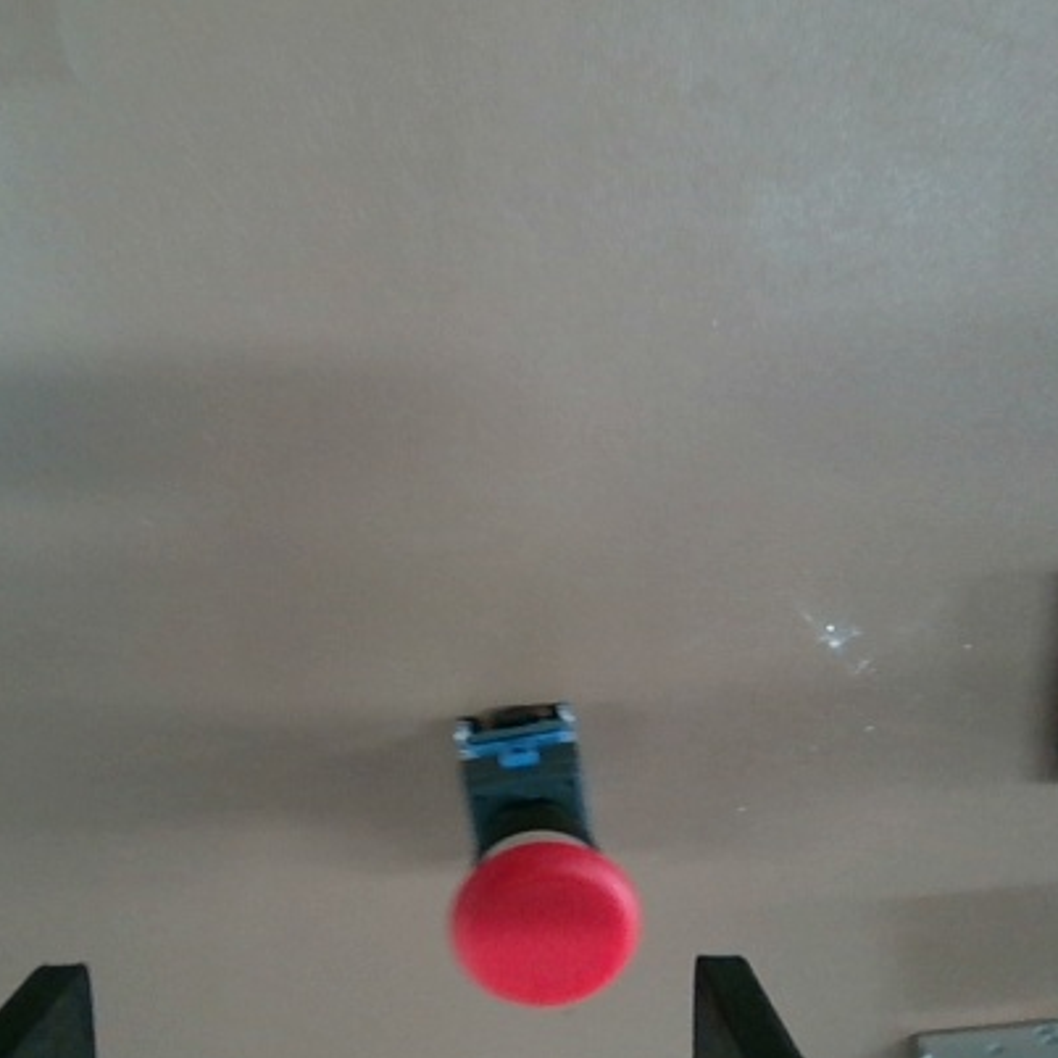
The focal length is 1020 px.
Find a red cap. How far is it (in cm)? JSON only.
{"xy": [546, 917], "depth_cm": 20.3}
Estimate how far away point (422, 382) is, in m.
0.246
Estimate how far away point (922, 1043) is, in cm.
30.4
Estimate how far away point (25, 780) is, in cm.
27.6
